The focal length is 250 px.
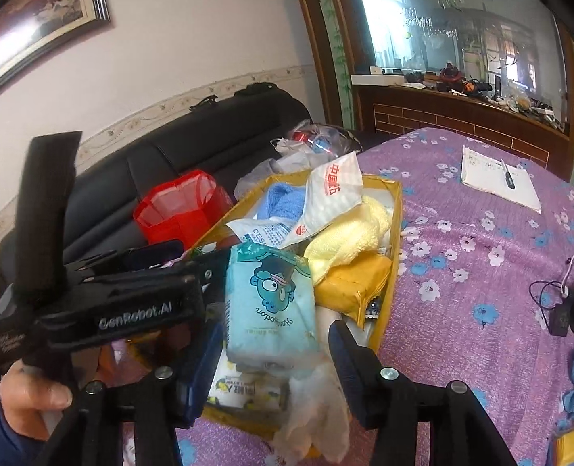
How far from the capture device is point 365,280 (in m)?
0.16

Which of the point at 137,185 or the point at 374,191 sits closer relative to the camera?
the point at 374,191

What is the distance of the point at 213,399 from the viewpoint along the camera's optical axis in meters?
0.13

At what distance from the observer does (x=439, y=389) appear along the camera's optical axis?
2.49 inches

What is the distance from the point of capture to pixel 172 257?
210mm

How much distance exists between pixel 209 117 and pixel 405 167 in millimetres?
995

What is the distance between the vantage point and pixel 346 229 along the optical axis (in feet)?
0.52

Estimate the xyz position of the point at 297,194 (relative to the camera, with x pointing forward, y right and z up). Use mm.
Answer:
(275, 12, 43)

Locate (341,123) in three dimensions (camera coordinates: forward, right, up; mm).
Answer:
(1620, 390, 790)

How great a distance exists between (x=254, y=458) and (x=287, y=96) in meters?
1.52

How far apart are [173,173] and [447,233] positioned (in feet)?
3.41

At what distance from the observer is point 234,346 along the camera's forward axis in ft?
0.36

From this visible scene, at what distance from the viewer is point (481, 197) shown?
30.9cm

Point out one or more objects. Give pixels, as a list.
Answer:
- yellow box (393, 232)

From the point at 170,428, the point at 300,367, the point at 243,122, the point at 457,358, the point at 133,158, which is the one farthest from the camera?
the point at 243,122

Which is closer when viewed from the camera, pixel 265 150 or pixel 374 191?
pixel 374 191

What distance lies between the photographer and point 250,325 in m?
0.12

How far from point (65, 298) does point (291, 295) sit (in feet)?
0.39
